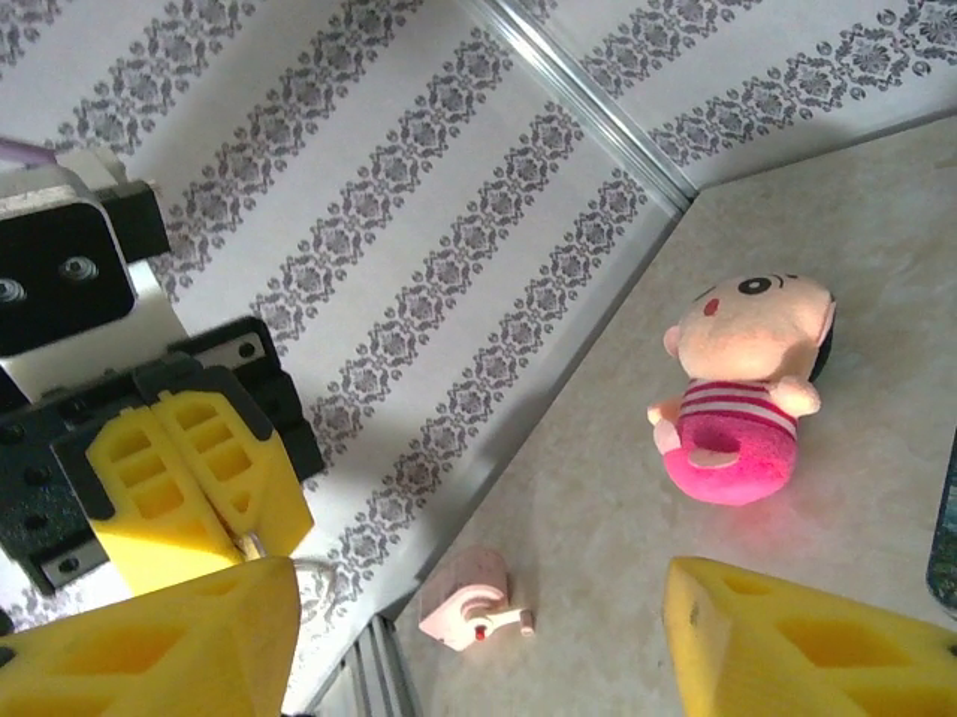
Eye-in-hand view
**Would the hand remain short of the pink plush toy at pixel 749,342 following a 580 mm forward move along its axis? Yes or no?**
No

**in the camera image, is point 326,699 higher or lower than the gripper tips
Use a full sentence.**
Point 326,699 is lower in the camera image.

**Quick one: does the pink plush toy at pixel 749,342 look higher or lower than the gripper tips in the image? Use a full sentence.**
In the image, the pink plush toy at pixel 749,342 appears higher than the gripper tips.

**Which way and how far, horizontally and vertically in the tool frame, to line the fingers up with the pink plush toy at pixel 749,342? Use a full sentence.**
The sideways and vertical offset from the gripper's axis to the pink plush toy at pixel 749,342 is 18.7 cm to the right and 8.9 cm down.

